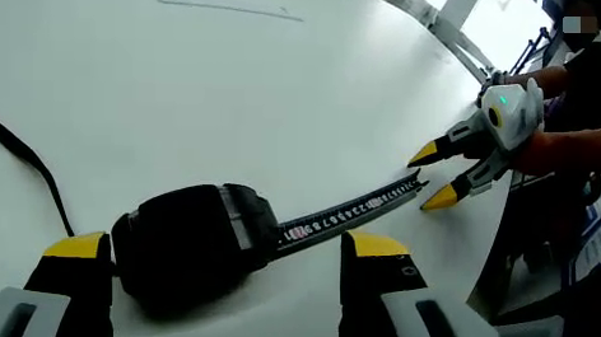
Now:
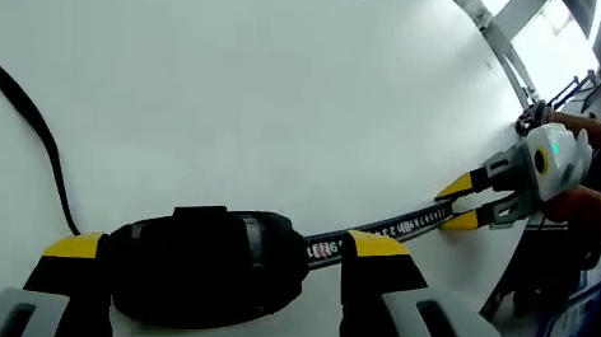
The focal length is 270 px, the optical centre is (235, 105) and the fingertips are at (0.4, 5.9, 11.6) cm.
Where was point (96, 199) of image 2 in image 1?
[92, 215]
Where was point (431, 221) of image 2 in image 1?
[399, 195]
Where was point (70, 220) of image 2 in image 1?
[71, 233]
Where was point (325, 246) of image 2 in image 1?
[300, 229]
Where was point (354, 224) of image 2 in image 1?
[325, 207]
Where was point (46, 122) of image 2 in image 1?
[39, 159]
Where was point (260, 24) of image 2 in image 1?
[213, 61]
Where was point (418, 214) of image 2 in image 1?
[384, 190]
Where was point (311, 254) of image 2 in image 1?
[289, 238]
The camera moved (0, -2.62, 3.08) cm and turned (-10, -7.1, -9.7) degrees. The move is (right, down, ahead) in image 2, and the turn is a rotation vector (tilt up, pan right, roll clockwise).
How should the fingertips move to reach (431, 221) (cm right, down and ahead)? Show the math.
Match in image 1: (399, 195)
Lens distortion: too large to triangulate
Depth ~ 20.9 cm
Right of the camera ~ 20.7 cm
Down from the camera ~ 12.3 cm
Offset = (right, down, depth) - fingertips = (20.7, 12.3, 20.9) - (0.4, 5.9, 11.6) = (20.3, 6.4, 9.3) cm
If I closed now, would that point be between the fingertips? no
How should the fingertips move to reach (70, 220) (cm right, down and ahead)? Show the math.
Match in image 1: (71, 233)
Lens distortion: large, but it has little effect on this depth
Corrected for the turn = (71, 233) rotated by (10, 7.1, 9.7) degrees = (108, 150)
Parallax in y = 150 - 220 = -70 px
Pixels from centre = 150 - 105 = 45 px
Depth = (focal length * move down - pixels from centre * move ahead) / parallax = (270 * (-2.62) - 45 * 3.08) / (-70) = (-707.4 - 138.6) / (-70) = -846 / (-70) = 12.1 cm
Right of the camera ~ -9.2 cm
Down from the camera ~ 6.5 cm
Offset = (right, down, depth) - fingertips = (-9.2, 6.5, 12.1) - (0.4, 5.9, 11.6) = (-9.6, 0.6, 0.5) cm
If I closed now, would that point be between the fingertips? no
